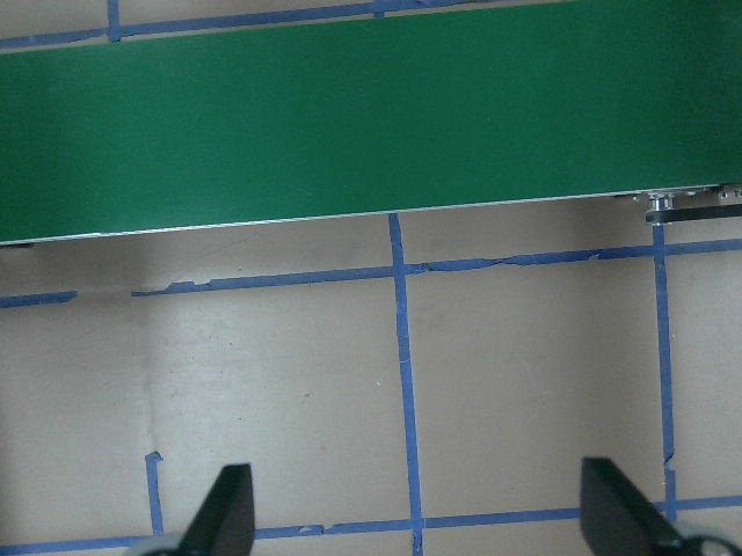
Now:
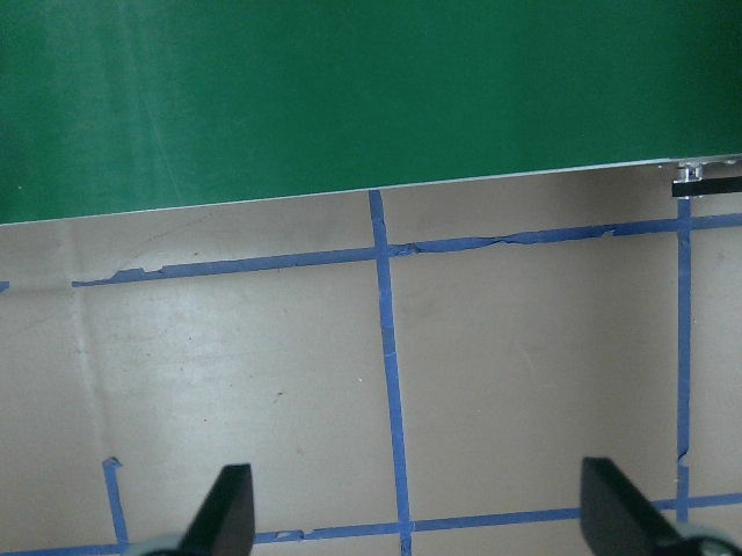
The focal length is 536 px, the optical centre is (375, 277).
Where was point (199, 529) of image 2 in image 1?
on the gripper
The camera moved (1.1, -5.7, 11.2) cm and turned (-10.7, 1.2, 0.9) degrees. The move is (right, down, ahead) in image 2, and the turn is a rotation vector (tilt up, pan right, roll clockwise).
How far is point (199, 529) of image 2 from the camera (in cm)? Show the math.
Match in image 1: it moves with the camera, so can't triangulate
Estimated depth ≈ 11.3 cm
